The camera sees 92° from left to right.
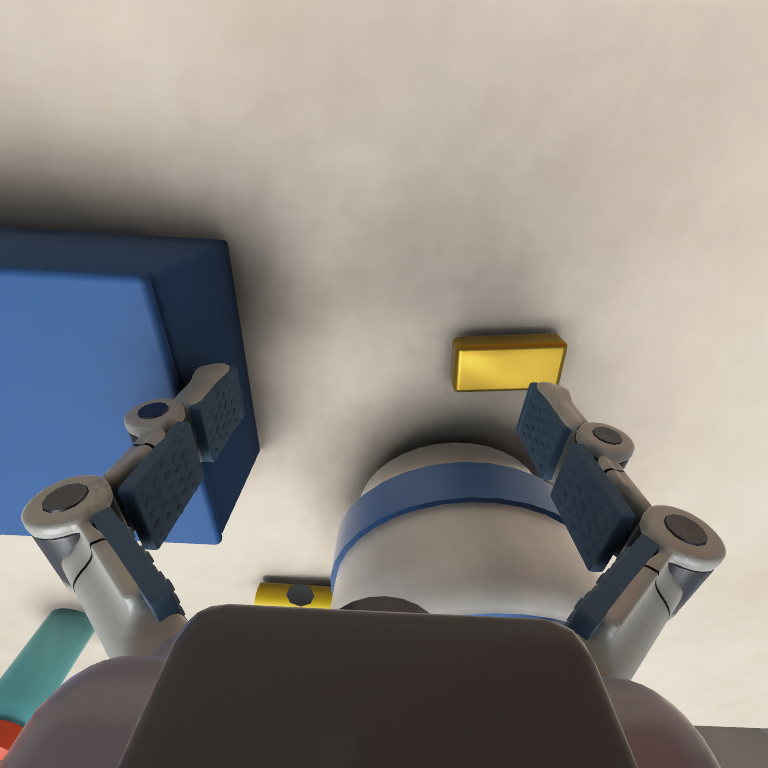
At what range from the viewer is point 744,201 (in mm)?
149

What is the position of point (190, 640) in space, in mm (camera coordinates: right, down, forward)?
(-14, 18, 26)

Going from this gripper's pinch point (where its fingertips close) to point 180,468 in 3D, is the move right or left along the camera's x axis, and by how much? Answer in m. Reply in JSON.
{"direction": "left", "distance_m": 0.054}

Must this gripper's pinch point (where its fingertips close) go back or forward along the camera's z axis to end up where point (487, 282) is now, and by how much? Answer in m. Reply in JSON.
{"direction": "forward", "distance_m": 0.027}

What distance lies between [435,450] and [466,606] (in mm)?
85

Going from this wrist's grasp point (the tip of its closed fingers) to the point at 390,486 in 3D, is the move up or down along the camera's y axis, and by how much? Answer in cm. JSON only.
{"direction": "down", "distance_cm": 4.5}

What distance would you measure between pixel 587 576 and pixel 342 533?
4.37 inches

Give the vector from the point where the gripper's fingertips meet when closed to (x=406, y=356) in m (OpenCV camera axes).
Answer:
(0.012, -0.019, 0.047)

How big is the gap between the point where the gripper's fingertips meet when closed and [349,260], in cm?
6.6

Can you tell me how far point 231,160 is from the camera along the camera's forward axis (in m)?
0.144

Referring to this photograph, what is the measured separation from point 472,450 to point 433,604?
8.8cm

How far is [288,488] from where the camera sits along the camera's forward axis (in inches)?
9.32

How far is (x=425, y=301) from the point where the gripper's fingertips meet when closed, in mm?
58

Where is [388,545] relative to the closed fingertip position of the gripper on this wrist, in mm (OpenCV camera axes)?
(2, 63, 15)

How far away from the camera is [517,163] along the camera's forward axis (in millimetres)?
143

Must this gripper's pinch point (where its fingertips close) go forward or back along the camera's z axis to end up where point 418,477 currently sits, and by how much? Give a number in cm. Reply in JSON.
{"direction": "forward", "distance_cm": 3.5}

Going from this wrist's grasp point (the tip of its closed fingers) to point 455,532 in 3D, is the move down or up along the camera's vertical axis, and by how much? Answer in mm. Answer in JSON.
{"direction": "down", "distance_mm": 54}

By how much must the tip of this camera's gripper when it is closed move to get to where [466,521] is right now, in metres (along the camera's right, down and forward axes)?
(0.035, 0.052, 0.011)

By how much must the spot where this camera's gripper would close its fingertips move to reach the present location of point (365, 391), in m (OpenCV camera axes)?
(-0.009, -0.001, 0.058)

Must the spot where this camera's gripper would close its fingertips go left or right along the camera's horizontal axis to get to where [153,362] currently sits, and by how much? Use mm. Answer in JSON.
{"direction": "left", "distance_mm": 72}
